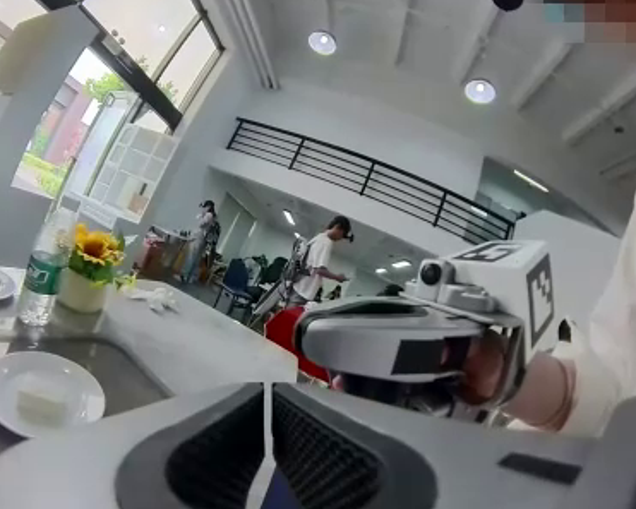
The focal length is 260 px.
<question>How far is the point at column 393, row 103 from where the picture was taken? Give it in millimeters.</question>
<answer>5004 millimeters</answer>
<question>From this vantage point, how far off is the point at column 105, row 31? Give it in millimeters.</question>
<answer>1905 millimeters</answer>
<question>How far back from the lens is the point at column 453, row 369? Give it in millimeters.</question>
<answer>153 millimeters</answer>
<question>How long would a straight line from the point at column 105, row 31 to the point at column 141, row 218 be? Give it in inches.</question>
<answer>102.3 inches</answer>
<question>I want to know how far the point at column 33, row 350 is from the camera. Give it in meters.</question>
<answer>0.223 meters</answer>
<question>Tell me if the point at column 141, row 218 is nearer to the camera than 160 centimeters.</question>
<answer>Nope</answer>
